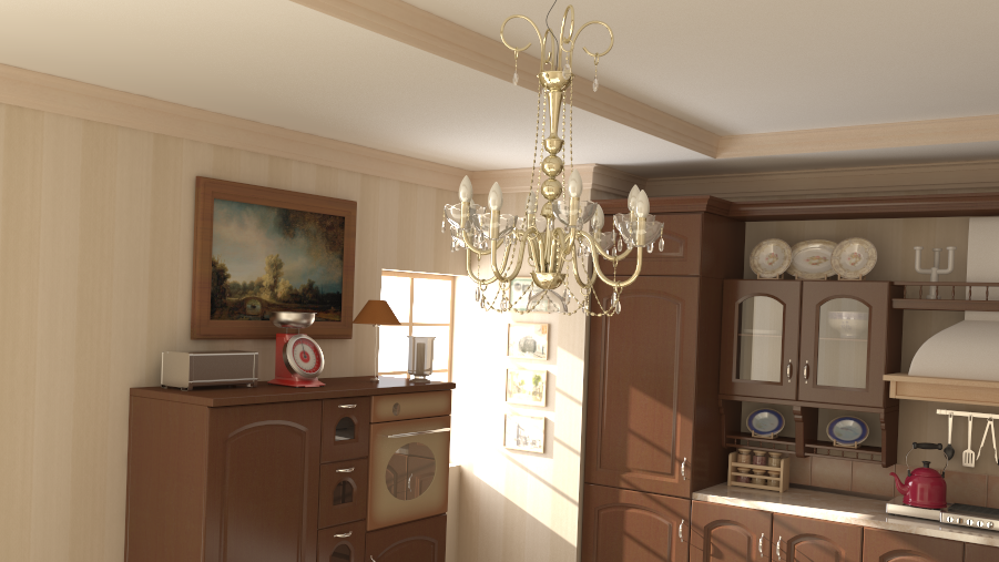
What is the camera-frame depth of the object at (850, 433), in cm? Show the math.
Edge pixels: (826, 430), (868, 430)
True size parallel to the image plane ≈ 21.0 cm
Apparent size = 868 - 826 = 42 px
Focal length ≈ 980 px
Distance = focal length * true size / apparent size = 980 * 21.0 / 42 = 490.0 cm
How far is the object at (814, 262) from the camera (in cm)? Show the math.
Edge pixels: (786, 270), (833, 270)
True size parallel to the image plane ≈ 23.9 cm
Apparent size = 833 - 786 = 47 px
Distance = focal length * true size / apparent size = 980 * 23.9 / 47 = 498.3 cm
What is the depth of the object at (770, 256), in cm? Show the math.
Edge pixels: (749, 258), (791, 258)
True size parallel to the image plane ≈ 21.7 cm
Apparent size = 791 - 749 = 42 px
Distance = focal length * true size / apparent size = 980 * 21.7 / 42 = 506.3 cm
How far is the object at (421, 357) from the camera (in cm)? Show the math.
Edge pixels: (421, 336), (418, 379)
True size parallel to the image plane ≈ 21.1 cm
Apparent size = sqrt((421 - 418)^2 + (379 - 336)^2) = 43 px
Distance = focal length * true size / apparent size = 980 * 21.1 / 43 = 480.9 cm
